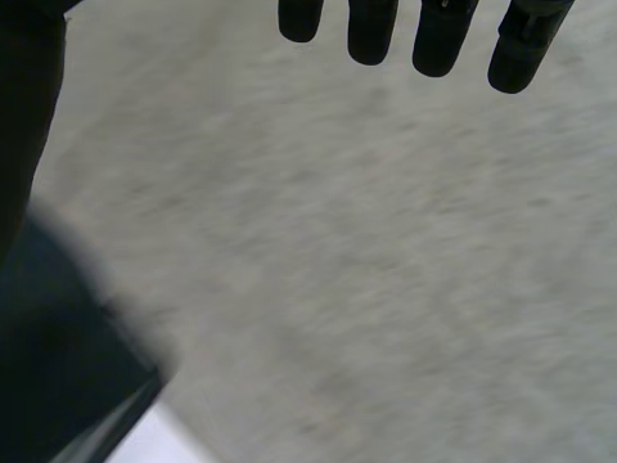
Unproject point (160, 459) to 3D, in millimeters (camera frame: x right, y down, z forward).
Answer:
(-141, 216, 465)

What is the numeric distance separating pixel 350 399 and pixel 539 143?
331 mm

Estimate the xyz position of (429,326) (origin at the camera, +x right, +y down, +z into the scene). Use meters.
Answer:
(0.127, 0.099, 0.538)

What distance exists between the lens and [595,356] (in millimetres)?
536

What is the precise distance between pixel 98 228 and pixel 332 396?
1.028 feet

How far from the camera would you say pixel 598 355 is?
53.6 cm

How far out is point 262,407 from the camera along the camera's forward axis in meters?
0.542

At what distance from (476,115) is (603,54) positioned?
0.139 meters

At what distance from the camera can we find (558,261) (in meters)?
0.536

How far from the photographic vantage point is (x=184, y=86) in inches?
21.27

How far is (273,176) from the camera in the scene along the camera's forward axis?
54.0 centimetres

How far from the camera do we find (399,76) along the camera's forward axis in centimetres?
53.7

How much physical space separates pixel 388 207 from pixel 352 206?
37mm

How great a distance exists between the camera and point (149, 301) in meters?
0.543

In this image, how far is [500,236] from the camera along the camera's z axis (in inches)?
21.13

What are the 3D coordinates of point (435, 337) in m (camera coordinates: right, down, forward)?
(0.132, 0.112, 0.538)

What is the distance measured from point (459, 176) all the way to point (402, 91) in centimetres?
10.6

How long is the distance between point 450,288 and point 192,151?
0.310 m
